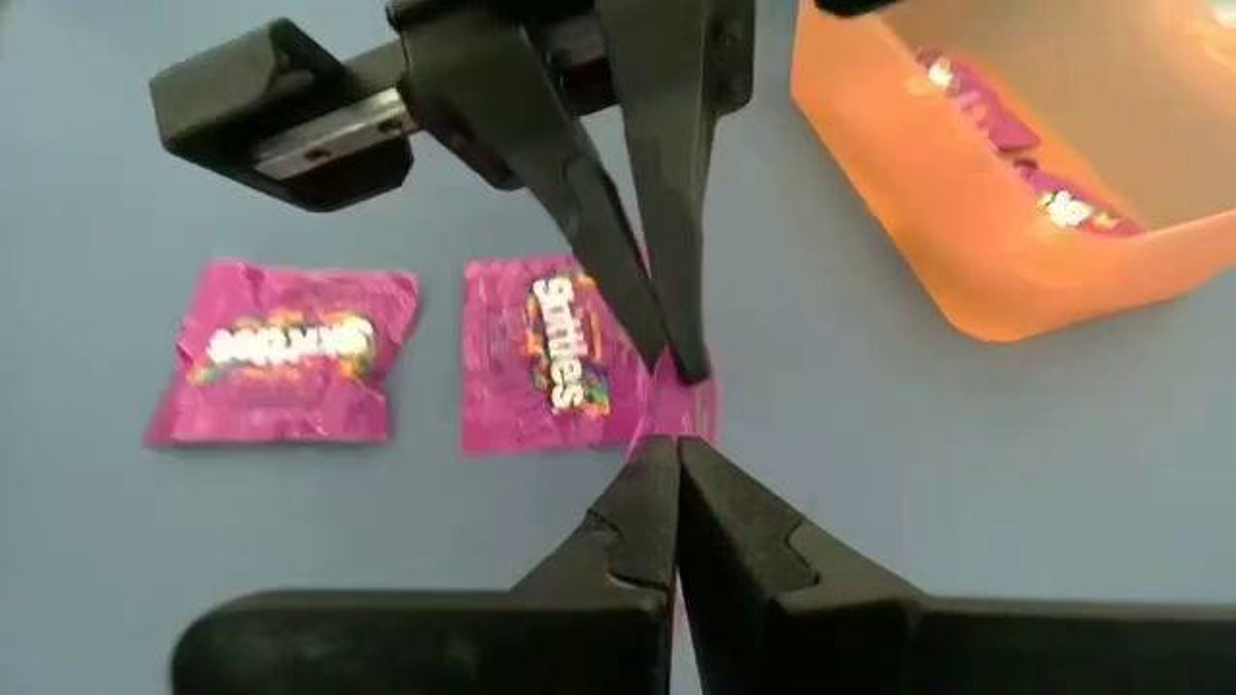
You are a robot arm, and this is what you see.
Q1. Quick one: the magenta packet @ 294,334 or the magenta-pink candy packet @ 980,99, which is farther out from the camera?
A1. magenta-pink candy packet

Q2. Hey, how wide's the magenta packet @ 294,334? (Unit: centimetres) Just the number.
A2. 7.5

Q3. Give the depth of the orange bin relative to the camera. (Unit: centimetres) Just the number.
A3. 26.7

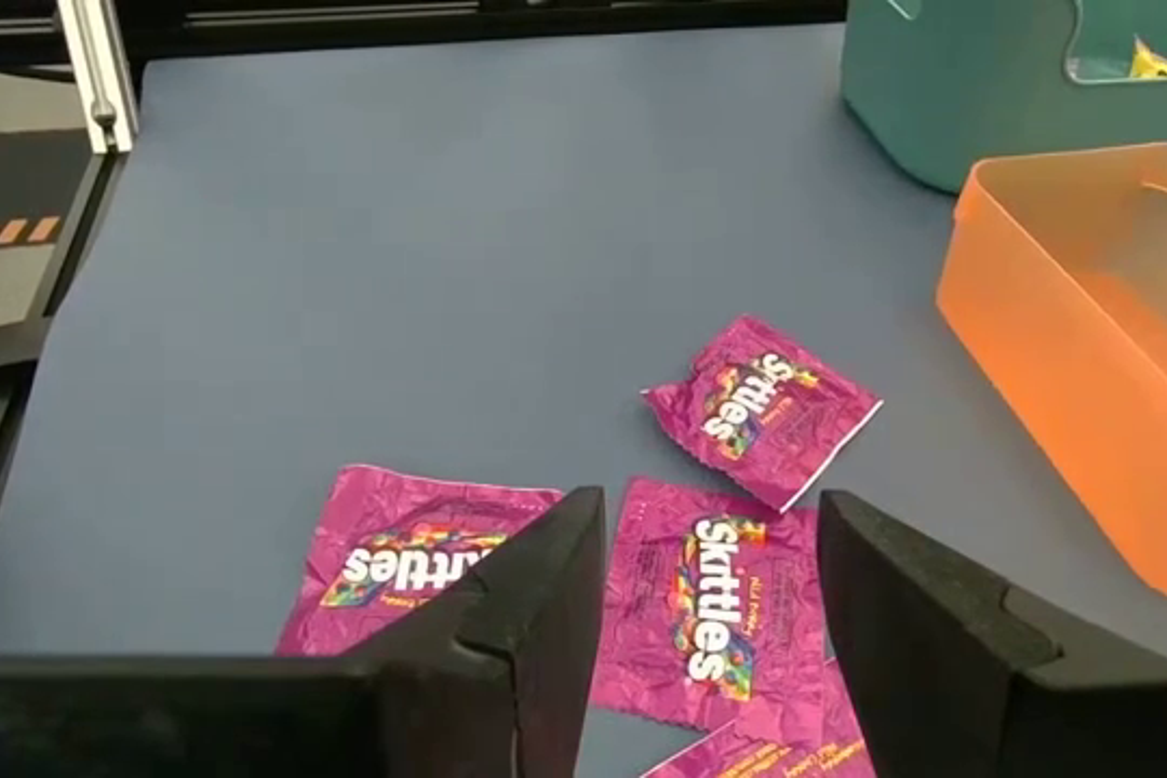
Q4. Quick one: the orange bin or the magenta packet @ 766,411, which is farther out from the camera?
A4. orange bin

